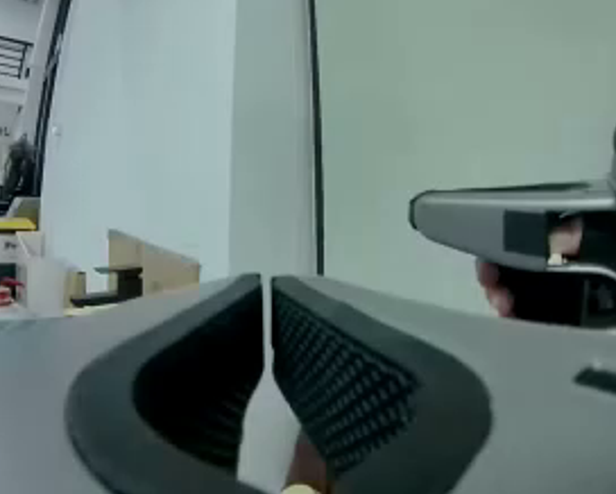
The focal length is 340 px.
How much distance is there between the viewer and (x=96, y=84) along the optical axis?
1.278m

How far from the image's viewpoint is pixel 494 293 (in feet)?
0.599

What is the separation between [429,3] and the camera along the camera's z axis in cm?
52.8

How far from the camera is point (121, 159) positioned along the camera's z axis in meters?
1.043

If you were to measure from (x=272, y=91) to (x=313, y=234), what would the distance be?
13.06 inches

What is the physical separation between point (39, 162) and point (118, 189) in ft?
13.900

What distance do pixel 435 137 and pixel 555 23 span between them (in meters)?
0.281

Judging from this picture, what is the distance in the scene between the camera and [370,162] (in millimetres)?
672

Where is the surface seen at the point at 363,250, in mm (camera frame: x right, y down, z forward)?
(111, 9, 711)

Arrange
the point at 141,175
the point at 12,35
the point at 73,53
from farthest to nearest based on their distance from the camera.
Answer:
the point at 12,35 → the point at 73,53 → the point at 141,175

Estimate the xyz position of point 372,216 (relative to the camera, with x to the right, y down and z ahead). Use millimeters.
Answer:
(127, -57, 685)

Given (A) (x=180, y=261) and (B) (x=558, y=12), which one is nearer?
(B) (x=558, y=12)

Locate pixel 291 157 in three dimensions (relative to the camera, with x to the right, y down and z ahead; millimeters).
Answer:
(-36, -193, 735)

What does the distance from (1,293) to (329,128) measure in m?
1.378

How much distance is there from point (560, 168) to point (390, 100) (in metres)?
0.327

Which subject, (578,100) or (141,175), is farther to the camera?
(141,175)

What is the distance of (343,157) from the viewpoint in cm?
71.2

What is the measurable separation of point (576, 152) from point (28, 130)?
6.575 m

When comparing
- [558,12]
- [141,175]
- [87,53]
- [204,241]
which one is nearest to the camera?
[558,12]

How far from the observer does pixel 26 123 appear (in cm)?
433.1

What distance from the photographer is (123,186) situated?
103.0 centimetres

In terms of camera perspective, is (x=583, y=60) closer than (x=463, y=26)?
Yes

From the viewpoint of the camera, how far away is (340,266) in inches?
29.56
